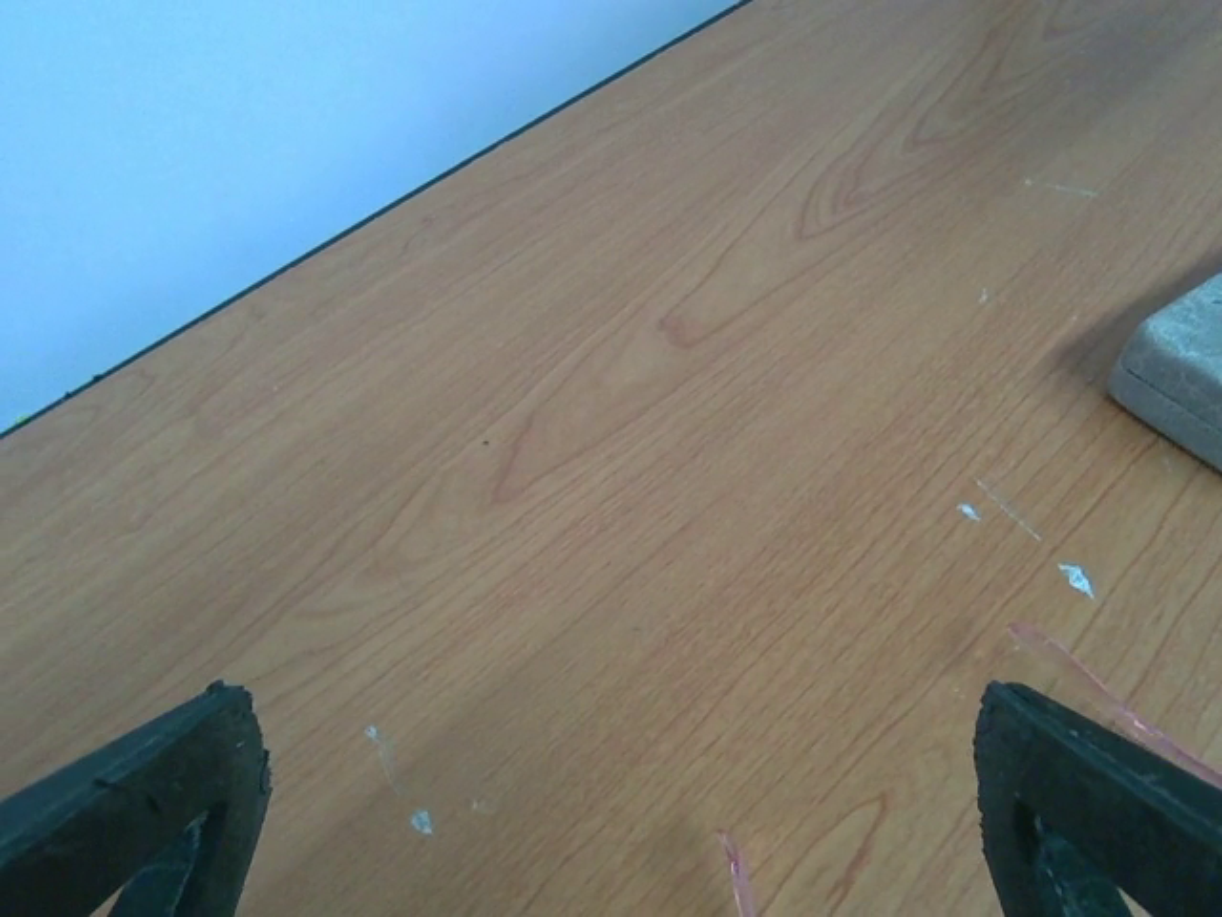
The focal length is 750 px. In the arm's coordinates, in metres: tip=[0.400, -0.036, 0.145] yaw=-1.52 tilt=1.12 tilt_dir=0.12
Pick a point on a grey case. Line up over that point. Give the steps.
Grey case: pixel (1169, 367)
Going straight down, the gripper lands at: (688, 905)
Error right in the image ~ 0.175 m
Error up in the image ~ 0.151 m
Image right, in the arm's axes = (cos(yaw), sin(yaw)) = (cos(-1.52), sin(-1.52)) = (0.051, -0.999)
Image up, in the arm's axes = (-sin(yaw), cos(yaw)) = (0.999, 0.051)
Move = error right * image right + error up * image up = 0.175 * (0.051, -0.999) + 0.151 * (0.999, 0.051) = (0.160, -0.167) m
New position = tip + move = (0.400, -0.036) + (0.160, -0.167) = (0.560, -0.203) m
Length of the move = sqrt(0.160**2 + (-0.167)**2) = 0.231 m
Lined up before moving (within 0.02 m)? 0.231 >= 0.02, so no
